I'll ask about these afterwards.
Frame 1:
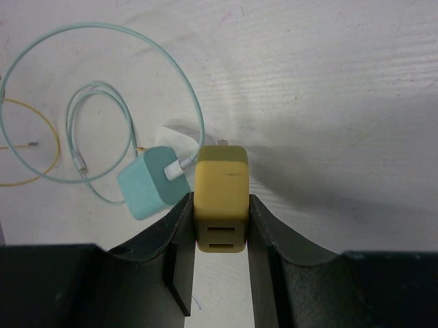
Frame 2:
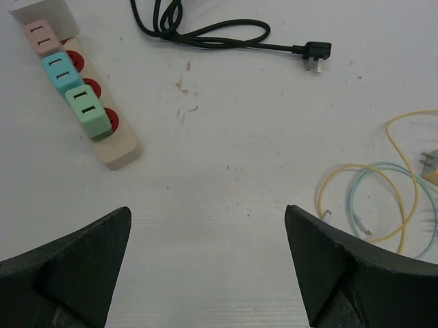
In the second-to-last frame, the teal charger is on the left.
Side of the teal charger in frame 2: left.
